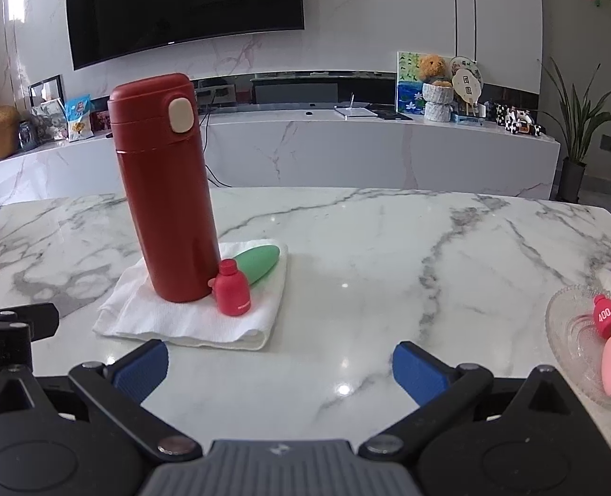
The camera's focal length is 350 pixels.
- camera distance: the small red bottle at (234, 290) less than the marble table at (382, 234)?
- yes
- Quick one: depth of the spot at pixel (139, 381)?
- 9.4 cm
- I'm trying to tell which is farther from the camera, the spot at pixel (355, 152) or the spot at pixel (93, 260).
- the spot at pixel (355, 152)
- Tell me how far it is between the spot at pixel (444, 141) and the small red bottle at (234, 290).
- 137.8 cm
